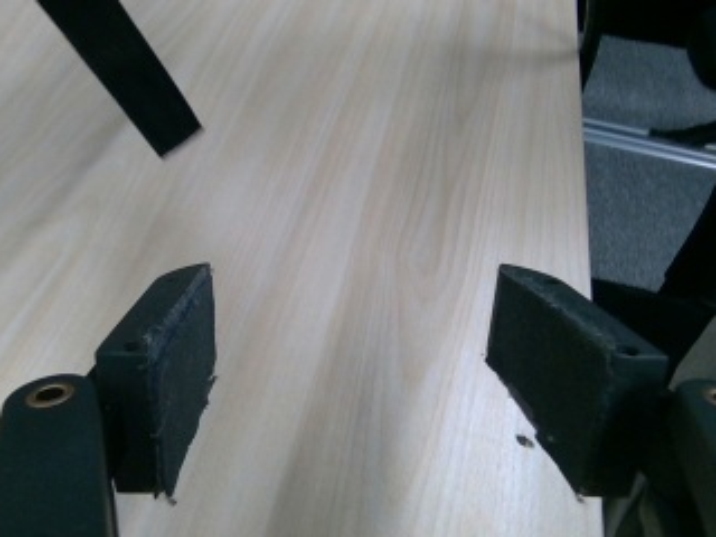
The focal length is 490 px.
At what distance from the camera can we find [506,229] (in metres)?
0.236

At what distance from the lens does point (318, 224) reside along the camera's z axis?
0.741ft

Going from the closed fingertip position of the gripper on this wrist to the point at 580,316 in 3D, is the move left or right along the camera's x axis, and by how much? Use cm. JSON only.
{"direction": "right", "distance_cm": 3.6}

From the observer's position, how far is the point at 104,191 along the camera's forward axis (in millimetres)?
224

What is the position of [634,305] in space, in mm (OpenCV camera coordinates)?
(226, 30, 423)

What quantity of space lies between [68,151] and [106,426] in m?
0.225

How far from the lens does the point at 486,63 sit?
0.312 meters

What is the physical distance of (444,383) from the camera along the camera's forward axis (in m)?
0.189

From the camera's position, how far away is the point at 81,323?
0.607 feet

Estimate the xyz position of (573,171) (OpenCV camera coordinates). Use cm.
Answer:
(11.1, -5.1, 26.4)

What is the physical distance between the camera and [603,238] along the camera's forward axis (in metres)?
1.121

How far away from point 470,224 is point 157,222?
147mm

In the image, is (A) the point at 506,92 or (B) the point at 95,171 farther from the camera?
(A) the point at 506,92

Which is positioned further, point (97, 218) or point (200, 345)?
point (97, 218)

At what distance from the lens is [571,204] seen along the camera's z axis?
250 millimetres

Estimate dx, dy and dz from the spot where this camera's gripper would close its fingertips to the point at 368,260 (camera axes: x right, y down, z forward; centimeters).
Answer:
(0.5, -1.0, 10.4)

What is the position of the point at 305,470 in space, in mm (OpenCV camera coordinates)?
(-18, 69, 165)

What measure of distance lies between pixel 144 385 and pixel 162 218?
169 mm

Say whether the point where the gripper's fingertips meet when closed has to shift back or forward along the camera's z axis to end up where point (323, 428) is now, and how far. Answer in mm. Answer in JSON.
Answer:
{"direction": "forward", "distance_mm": 61}

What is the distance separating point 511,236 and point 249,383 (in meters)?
0.138

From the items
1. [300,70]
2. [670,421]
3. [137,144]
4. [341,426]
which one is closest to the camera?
[670,421]

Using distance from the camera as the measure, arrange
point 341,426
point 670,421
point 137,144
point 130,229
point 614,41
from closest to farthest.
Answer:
point 670,421 < point 341,426 < point 130,229 < point 137,144 < point 614,41

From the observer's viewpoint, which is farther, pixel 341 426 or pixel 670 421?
pixel 341 426

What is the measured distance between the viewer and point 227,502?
0.512ft

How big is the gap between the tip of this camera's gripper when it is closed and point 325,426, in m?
0.080

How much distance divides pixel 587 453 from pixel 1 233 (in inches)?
9.39

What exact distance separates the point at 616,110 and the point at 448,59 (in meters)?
1.271
